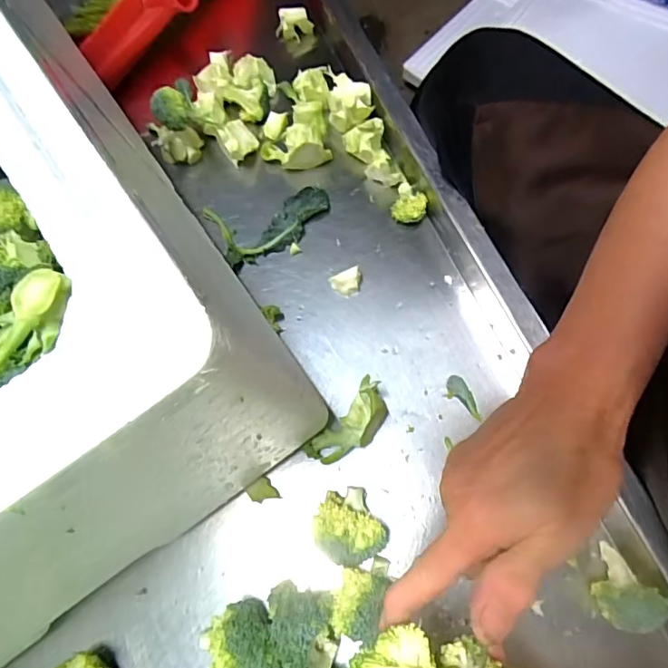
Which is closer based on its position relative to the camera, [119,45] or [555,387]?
[555,387]

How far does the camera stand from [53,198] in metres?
0.171

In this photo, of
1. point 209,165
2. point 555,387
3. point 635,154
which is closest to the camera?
point 555,387

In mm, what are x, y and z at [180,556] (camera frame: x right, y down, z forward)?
(-120, 173, 406)

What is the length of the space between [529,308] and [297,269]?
20.5 cm

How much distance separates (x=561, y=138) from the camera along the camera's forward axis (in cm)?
37.6

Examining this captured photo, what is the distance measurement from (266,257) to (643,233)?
309mm

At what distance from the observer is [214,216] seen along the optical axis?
494 millimetres

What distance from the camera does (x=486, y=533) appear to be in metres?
0.232

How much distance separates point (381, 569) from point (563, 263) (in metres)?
0.280

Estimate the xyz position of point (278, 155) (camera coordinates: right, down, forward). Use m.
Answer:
(-0.054, -0.175, 0.500)

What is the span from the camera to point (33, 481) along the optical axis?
153 mm

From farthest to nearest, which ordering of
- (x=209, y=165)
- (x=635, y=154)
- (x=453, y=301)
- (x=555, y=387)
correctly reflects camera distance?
(x=209, y=165), (x=453, y=301), (x=635, y=154), (x=555, y=387)

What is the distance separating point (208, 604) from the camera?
39.1 centimetres

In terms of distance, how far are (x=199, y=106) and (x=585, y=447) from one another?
456 millimetres

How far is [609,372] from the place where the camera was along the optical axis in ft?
0.820

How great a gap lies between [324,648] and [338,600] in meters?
0.036

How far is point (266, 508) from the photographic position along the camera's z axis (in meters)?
0.412

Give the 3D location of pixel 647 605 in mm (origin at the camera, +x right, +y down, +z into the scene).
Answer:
(204, 176, 337)

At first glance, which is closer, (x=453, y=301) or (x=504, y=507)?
(x=504, y=507)

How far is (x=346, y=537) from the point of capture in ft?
1.172

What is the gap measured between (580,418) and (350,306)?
0.809 feet

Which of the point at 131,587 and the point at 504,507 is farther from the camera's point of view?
the point at 131,587
